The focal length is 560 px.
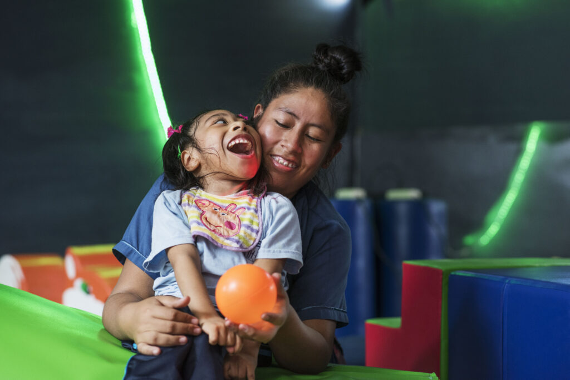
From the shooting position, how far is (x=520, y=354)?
3.89ft

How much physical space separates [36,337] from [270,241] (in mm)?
411

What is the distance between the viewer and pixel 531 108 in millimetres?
3566

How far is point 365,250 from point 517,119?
1.40 meters

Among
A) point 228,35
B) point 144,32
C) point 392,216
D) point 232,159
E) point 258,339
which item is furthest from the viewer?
point 392,216

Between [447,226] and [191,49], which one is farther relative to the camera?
[447,226]

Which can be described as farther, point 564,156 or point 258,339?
point 564,156

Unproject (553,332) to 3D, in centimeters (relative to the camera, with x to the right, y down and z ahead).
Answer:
(53, 28, 111)

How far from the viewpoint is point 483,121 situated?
12.2 ft

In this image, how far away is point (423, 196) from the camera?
11.7 feet

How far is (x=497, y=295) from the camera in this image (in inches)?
48.9

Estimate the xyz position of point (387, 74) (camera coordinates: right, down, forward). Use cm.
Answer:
(74, -83, 402)

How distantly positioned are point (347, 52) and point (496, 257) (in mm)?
2871

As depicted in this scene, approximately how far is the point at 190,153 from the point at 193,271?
0.30 m

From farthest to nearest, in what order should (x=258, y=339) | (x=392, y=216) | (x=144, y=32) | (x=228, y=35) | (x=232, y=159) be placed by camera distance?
(x=392, y=216), (x=228, y=35), (x=144, y=32), (x=232, y=159), (x=258, y=339)

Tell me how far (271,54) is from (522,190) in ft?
6.56

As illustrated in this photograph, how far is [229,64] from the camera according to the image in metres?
2.44

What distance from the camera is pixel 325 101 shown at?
1234 millimetres

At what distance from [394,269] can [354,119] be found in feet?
3.70

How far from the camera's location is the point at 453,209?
154 inches

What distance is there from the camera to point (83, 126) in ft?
6.46

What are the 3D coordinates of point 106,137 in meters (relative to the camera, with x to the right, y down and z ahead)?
(-0.66, -0.19, 2.04)
